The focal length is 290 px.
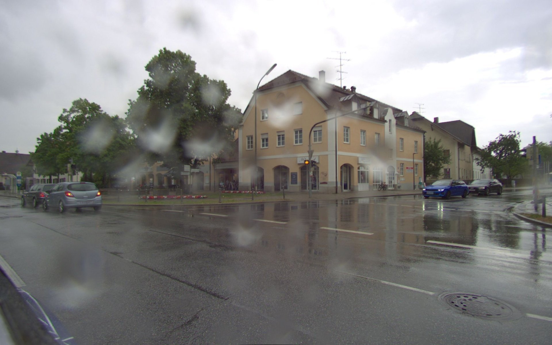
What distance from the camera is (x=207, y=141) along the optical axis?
87.3ft

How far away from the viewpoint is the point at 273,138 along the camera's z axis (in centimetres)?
3190

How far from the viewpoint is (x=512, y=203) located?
716 inches

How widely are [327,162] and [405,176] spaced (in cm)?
1502

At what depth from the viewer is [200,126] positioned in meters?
26.3

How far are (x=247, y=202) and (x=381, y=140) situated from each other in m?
20.3

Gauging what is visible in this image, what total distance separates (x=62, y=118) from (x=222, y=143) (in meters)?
33.8

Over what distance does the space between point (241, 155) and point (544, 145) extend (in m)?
26.6

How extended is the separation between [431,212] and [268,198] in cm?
1253

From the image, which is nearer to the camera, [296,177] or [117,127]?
[296,177]

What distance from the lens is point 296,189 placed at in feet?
98.0

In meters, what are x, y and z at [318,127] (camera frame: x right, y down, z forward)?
(4.71, -4.24, 28.53)

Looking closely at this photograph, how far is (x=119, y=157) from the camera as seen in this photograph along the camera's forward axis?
37.4m

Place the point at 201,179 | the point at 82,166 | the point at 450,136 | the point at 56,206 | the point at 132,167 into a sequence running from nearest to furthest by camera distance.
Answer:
the point at 56,206, the point at 82,166, the point at 132,167, the point at 201,179, the point at 450,136

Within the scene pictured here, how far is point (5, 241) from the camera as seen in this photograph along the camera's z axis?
694cm

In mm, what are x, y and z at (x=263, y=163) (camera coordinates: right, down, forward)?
(-907, -882, 32561)

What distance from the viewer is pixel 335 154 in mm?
27516

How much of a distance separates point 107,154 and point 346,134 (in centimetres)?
2968

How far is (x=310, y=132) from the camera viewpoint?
2382cm

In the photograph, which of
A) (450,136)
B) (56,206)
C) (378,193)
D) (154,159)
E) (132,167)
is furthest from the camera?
(450,136)

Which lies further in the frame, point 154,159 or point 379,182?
point 379,182

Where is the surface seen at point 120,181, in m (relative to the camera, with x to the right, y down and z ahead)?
(-31.19, 2.08, 59.35)
